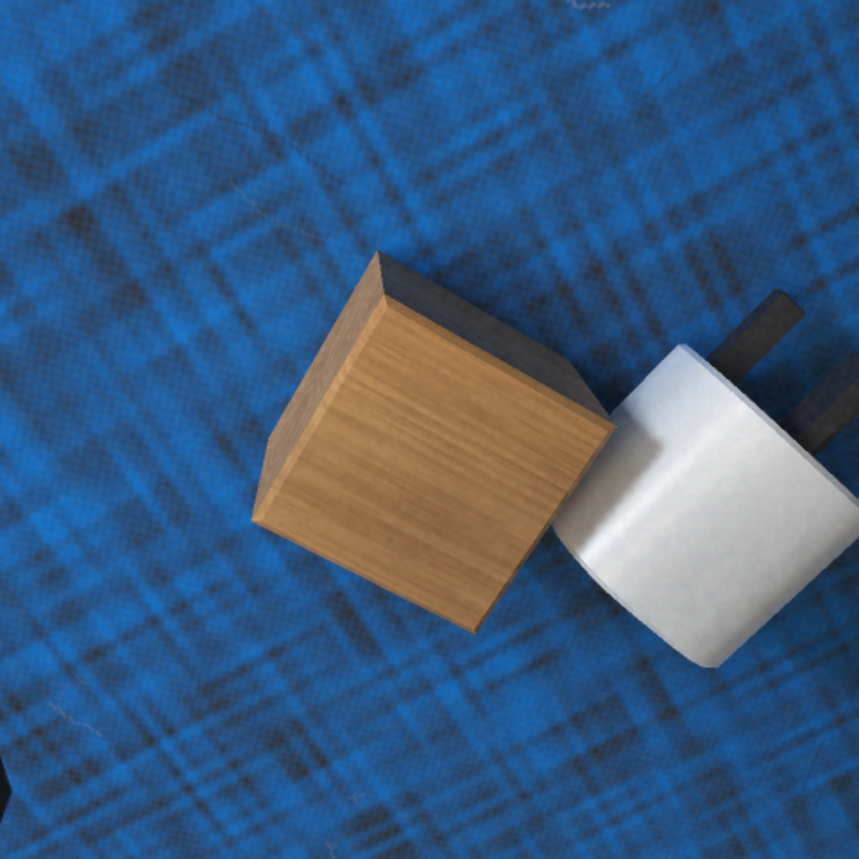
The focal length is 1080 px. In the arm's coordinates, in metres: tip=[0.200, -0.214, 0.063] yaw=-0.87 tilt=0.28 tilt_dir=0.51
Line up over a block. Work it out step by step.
Block: pixel (428, 446)
Where the gripper would land: (446, 439)
Error right in the image ≈ -0.003 m
Error up in the image ≈ -0.002 m
Image right, in the arm's axes = (cos(yaw), sin(yaw)) = (cos(-0.87), sin(-0.87)) = (0.645, -0.764)
Image up, in the arm's axes = (-sin(yaw), cos(yaw)) = (0.764, 0.645)
Move = error right × image right + error up × image up = -0.003 × (0.645, -0.764) + (-0.002) × (0.764, 0.645) = (-0.003, 0.001) m
Goal = tip + move = (0.200, -0.214) + (-0.003, 0.001) = (0.197, -0.213) m
Distance to move = √((-0.003)² + 0.001²) = 0.003 m
Already lined up (within 0.02 m)? 0.003 < 0.02, so yes
